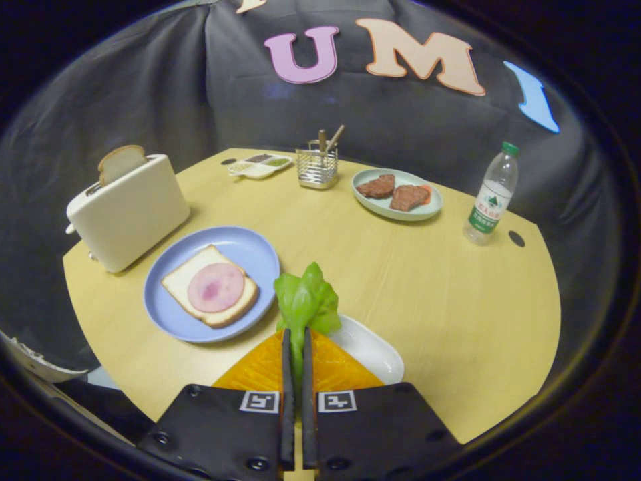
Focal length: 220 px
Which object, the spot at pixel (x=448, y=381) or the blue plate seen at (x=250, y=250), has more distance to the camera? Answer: blue plate seen at (x=250, y=250)
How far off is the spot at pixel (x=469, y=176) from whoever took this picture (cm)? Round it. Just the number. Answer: 55
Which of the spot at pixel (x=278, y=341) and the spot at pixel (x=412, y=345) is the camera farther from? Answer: spot at pixel (x=412, y=345)
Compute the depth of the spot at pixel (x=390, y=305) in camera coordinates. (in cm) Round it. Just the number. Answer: 27
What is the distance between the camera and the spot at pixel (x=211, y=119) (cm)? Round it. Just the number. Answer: 76
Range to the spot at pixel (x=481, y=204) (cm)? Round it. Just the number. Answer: 31
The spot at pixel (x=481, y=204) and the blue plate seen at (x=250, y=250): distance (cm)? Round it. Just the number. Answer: 41
